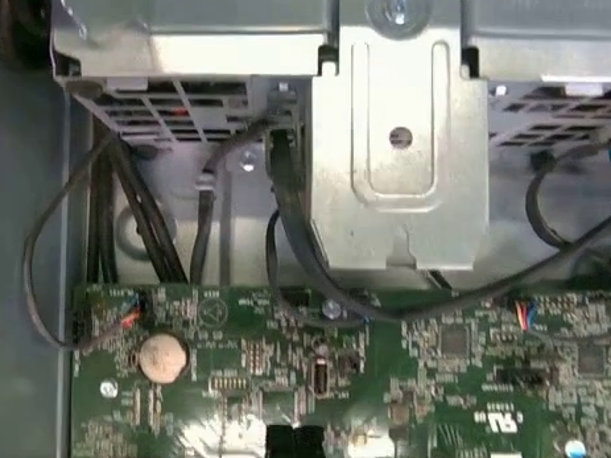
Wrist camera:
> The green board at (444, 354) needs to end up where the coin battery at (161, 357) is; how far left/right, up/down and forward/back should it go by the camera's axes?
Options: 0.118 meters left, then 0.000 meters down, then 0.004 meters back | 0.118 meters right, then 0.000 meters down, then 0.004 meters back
0.118 meters left, then 0.000 meters down, then 0.004 meters back
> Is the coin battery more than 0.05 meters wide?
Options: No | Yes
No
